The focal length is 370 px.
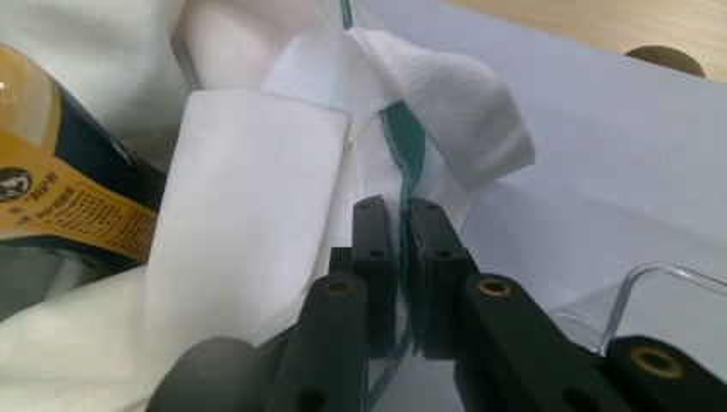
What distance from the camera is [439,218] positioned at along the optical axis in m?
0.10

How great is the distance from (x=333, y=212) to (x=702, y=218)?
18.3 centimetres

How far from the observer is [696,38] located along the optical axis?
0.25m

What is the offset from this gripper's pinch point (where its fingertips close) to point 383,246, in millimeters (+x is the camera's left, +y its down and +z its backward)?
(4, 3, 29)

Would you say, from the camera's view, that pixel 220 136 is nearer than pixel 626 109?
Yes

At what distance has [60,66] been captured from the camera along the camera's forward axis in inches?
6.49

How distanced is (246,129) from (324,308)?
3.65 inches

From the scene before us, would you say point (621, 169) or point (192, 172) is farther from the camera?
point (621, 169)

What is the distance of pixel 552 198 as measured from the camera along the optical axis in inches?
7.75

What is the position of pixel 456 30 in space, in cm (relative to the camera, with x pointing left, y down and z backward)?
(-6.4, -12.0, -25.3)

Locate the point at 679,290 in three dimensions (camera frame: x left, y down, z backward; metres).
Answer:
(-0.146, 0.039, -0.170)

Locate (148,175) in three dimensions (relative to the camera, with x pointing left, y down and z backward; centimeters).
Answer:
(9.3, -1.3, -16.0)

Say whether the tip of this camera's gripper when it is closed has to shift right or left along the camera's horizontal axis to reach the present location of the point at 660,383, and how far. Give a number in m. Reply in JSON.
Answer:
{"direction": "right", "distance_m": 0.032}

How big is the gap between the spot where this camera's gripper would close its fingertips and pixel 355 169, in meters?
0.04

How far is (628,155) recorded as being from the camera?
0.656 ft

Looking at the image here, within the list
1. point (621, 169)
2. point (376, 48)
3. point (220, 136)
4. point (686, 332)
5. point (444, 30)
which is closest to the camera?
point (376, 48)

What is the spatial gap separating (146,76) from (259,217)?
9.7 cm

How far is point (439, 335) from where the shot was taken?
0.08 m

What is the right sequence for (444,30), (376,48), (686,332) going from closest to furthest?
(376,48) < (686,332) < (444,30)

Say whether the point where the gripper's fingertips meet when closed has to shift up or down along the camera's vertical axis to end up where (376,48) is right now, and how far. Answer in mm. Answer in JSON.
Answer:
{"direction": "up", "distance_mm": 51}

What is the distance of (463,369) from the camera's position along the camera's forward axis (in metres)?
0.07

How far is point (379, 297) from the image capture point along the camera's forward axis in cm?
7.9

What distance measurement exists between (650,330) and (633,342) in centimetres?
14.1

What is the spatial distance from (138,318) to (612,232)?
0.716 ft

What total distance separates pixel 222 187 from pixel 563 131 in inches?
7.35

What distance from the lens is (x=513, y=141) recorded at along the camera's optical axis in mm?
122
